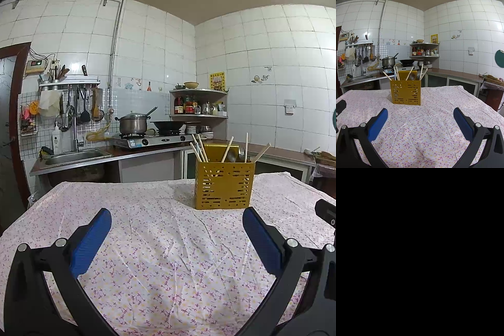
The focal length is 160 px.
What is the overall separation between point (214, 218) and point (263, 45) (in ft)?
6.76

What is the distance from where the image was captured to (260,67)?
4.451ft

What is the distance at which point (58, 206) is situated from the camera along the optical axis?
14.82 inches

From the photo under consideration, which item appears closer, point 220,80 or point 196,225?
point 196,225

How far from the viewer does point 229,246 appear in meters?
0.26

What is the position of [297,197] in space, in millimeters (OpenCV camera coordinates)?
(434, 102, 403)

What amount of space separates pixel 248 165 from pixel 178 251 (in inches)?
10.39

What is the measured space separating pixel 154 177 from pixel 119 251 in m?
1.09

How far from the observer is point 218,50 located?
67.18 inches

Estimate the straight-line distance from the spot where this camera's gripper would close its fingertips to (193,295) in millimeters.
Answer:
151

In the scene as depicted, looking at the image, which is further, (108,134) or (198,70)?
(198,70)

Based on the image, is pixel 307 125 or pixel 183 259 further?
pixel 307 125

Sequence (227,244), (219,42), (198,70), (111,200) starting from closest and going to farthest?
(227,244)
(111,200)
(219,42)
(198,70)

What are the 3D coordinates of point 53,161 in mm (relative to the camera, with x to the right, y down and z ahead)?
(-808, -40, 919)

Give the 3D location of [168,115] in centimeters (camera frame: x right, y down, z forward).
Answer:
(0.1, -66.0, 194.7)

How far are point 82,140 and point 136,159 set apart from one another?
1.748 ft

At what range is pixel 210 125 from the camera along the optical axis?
2.10 meters

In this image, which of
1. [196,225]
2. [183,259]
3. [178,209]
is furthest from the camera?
[178,209]

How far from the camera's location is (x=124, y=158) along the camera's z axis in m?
1.04

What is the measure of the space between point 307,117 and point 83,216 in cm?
192.3

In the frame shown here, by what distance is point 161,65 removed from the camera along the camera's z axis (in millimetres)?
1699

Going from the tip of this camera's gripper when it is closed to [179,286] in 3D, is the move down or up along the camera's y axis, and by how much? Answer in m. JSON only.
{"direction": "down", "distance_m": 0.139}

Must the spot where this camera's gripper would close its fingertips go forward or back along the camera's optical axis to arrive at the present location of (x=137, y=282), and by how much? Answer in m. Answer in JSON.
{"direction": "forward", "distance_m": 0.059}

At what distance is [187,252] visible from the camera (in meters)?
0.25

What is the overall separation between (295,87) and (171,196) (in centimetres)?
175.7

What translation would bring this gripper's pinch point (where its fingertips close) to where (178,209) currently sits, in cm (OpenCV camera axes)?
(1.9, 7.4, 26.8)

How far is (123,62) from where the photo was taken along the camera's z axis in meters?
1.38
